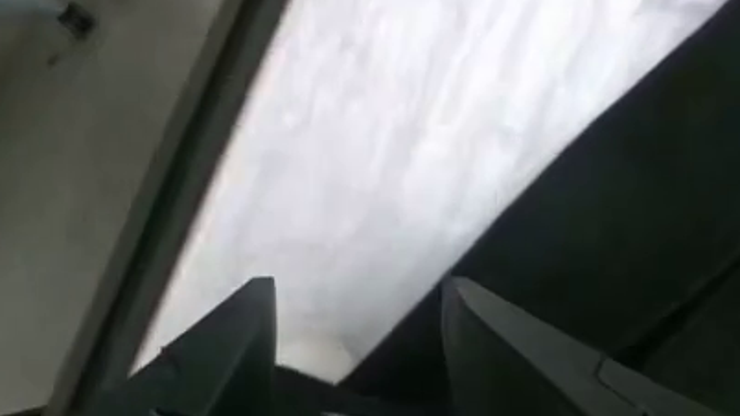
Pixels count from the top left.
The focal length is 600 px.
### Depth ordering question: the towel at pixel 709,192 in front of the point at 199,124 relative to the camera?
yes

